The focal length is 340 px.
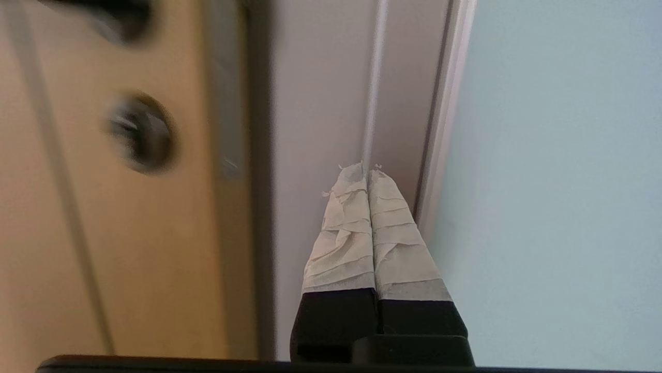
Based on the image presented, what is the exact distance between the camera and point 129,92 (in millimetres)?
255

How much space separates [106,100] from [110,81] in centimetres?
1.7

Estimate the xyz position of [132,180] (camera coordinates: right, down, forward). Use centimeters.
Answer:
(-16.8, -0.9, 28.2)

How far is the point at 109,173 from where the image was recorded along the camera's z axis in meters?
0.29

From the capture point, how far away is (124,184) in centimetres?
28.0

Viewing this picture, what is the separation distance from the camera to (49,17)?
25.4 cm

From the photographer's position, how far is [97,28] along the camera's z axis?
0.24 metres

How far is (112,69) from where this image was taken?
0.25 metres

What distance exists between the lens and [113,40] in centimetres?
24.3

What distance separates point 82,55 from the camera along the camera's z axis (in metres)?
0.26

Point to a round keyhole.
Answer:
[140,131]

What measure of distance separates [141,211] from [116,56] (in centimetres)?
11.9

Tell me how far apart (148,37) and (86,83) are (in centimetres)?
7.6

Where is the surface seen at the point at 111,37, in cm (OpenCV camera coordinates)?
(-15.9, -11.2, 24.1)
